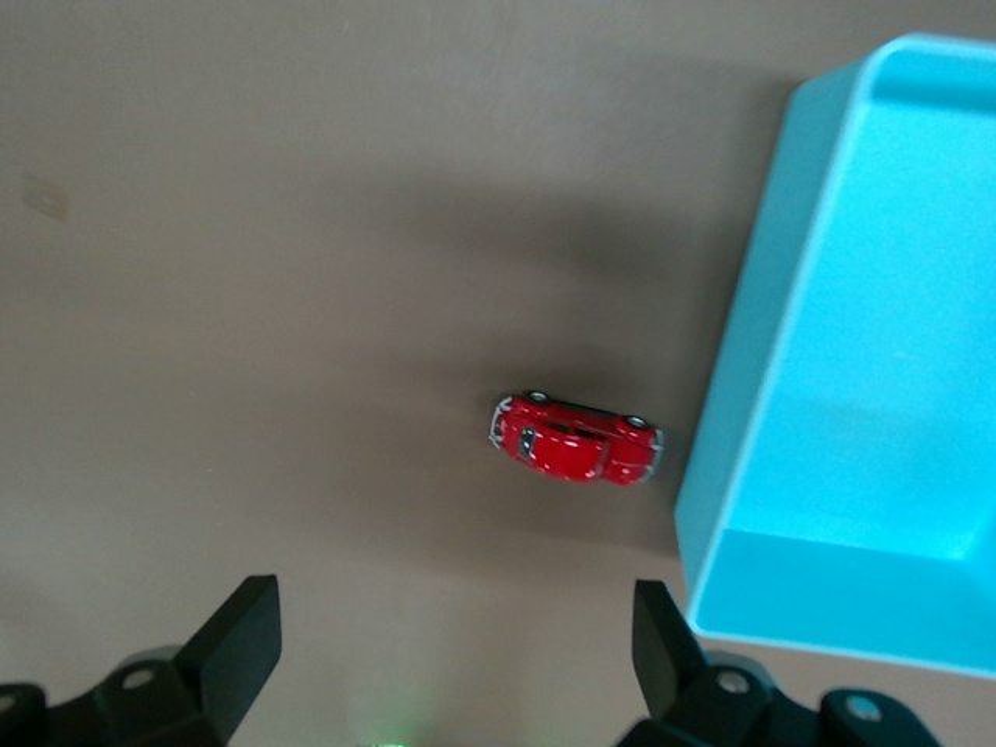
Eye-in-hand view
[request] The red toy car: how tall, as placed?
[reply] 5.4cm
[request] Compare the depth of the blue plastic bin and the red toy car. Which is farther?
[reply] the blue plastic bin
